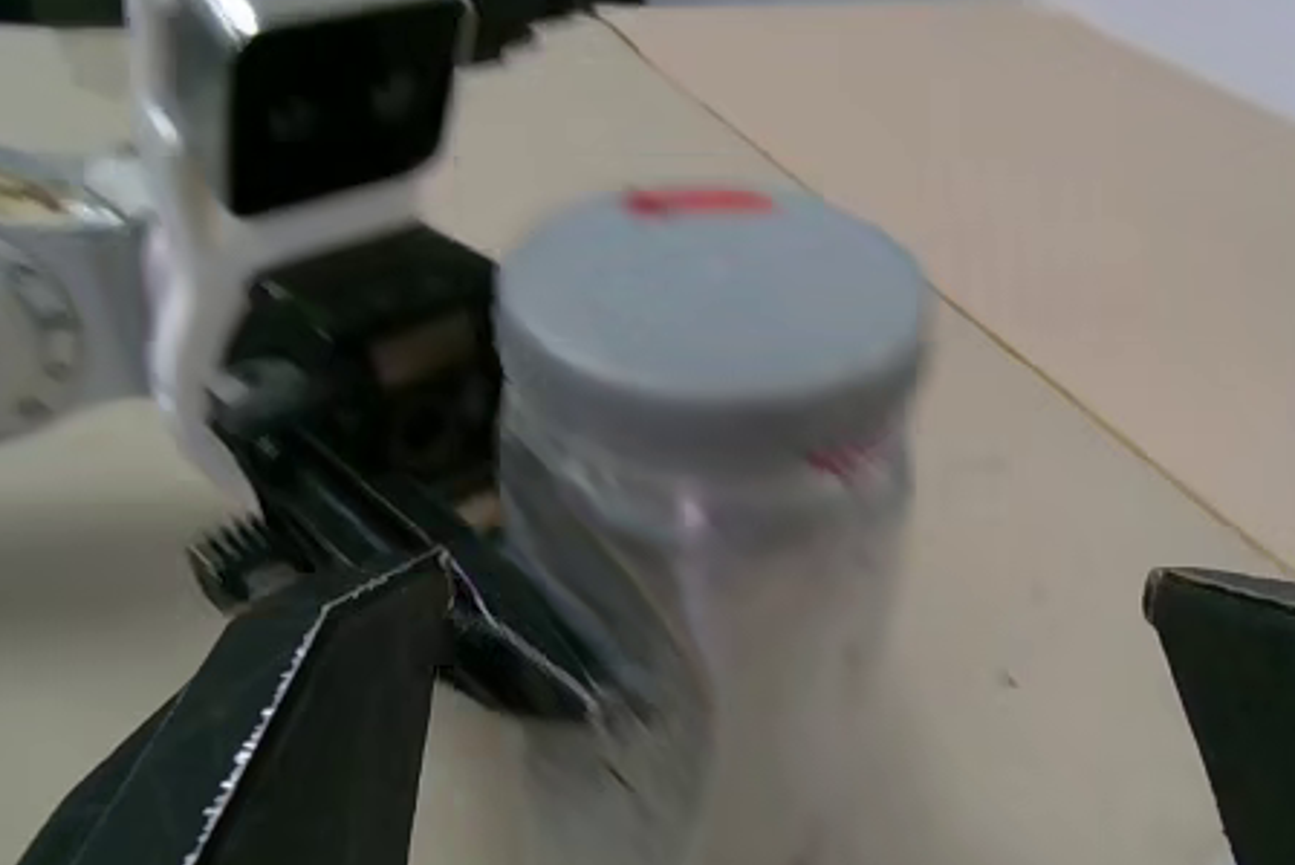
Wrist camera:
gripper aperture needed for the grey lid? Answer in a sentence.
I'd say 46 mm.
